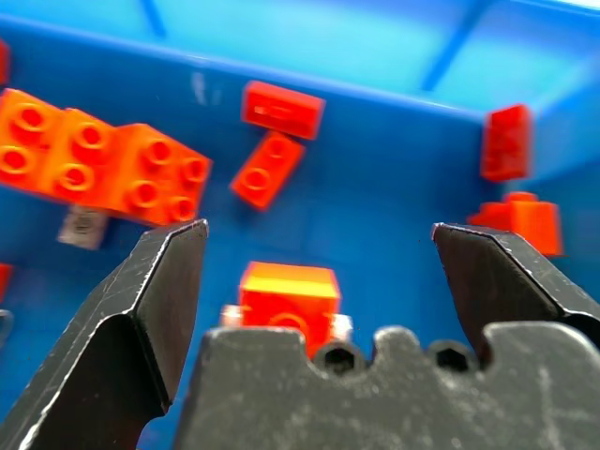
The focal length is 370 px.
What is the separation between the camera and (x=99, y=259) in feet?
0.528

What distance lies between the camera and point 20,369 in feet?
0.492

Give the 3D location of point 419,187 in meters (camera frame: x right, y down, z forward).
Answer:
(0.061, -0.018, 0.180)

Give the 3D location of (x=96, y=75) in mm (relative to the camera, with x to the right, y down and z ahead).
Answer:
(-95, -71, 175)

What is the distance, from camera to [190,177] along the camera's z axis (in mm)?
154

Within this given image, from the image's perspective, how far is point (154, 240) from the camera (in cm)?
7.9

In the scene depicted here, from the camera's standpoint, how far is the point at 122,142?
0.463ft

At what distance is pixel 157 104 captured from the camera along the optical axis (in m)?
0.174

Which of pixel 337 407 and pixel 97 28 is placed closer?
pixel 337 407

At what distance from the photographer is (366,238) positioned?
173 mm

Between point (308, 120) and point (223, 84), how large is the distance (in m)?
0.048

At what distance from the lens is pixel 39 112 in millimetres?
124

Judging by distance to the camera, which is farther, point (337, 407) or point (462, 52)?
point (462, 52)

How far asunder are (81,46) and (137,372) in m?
0.176

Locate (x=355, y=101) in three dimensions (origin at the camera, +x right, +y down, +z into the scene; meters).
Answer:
(0.030, -0.061, 0.183)

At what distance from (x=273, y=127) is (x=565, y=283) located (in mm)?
131

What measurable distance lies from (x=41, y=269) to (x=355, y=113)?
15.9cm

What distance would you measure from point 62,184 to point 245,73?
9.7 cm

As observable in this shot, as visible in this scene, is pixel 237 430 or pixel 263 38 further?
pixel 263 38

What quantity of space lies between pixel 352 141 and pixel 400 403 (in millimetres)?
147

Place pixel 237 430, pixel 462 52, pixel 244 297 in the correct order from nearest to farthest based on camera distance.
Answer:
pixel 237 430 < pixel 244 297 < pixel 462 52

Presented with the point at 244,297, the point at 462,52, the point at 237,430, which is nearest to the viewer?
the point at 237,430

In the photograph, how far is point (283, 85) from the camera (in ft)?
0.589
